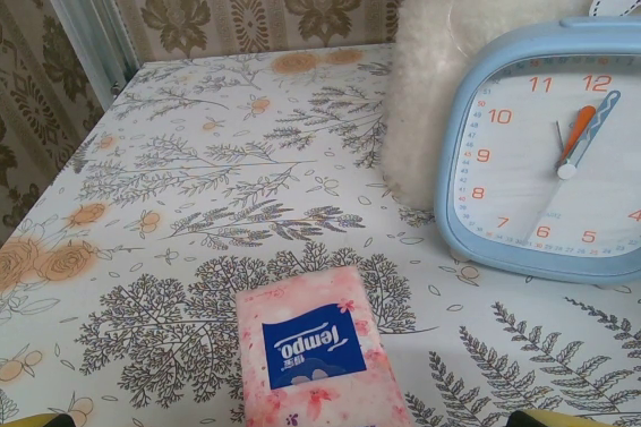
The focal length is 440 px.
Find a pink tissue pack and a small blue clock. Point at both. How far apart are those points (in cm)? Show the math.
Pink tissue pack: pixel (318, 379), depth: about 14.6 cm
Small blue clock: pixel (550, 159), depth: about 16.3 cm
Gap across the image: about 11.7 cm
Depth gap = 16.3 - 14.6 = 1.7 cm
Straight-line distance = sqrt(gap across the image^2 + depth gap^2) = sqrt(11.7^2 + 1.7^2) = 11.8 cm
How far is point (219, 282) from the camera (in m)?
0.218
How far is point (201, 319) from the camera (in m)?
0.205
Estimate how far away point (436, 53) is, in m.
0.190
